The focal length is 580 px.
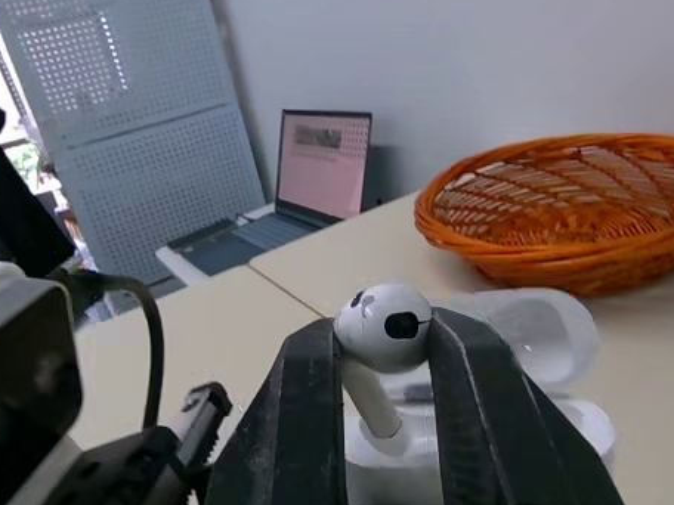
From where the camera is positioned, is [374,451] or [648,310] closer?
[374,451]

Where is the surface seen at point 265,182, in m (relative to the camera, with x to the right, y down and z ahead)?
(-0.189, -0.185, 1.534)

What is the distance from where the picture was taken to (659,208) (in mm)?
561

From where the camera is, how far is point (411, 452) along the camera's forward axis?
0.373ft

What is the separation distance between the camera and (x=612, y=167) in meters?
0.618

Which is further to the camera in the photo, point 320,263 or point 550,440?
point 320,263

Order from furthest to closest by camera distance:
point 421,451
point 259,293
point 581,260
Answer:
point 259,293 → point 581,260 → point 421,451

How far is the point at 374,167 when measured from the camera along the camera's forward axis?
3.557ft

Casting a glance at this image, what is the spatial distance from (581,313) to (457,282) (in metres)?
0.432

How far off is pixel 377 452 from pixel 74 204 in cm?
141.0

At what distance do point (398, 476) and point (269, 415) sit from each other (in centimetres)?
5.3

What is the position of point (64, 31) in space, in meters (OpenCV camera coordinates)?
(-0.602, -0.487, 1.279)

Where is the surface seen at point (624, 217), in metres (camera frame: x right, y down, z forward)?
(0.285, -0.034, 0.571)

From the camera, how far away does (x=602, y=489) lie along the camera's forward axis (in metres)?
0.061

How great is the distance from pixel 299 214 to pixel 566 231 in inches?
26.32

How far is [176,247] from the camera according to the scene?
3.957ft

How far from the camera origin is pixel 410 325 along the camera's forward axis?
0.096 m

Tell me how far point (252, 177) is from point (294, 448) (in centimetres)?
151.1

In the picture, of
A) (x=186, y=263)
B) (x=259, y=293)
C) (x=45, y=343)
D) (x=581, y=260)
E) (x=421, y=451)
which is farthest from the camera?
(x=186, y=263)

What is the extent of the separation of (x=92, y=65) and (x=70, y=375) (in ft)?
4.409

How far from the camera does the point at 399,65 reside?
937mm

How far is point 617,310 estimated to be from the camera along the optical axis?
46.8cm
